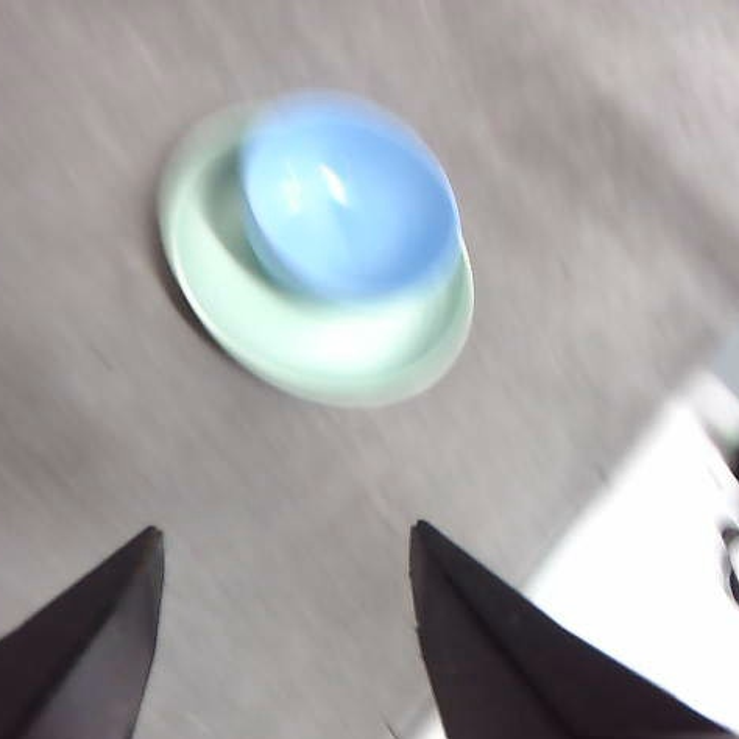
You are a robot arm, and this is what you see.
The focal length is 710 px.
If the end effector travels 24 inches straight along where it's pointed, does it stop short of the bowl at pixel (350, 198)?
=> no
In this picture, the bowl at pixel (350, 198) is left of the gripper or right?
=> right
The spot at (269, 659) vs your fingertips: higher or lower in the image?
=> lower
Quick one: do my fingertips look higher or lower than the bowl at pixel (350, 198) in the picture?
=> lower
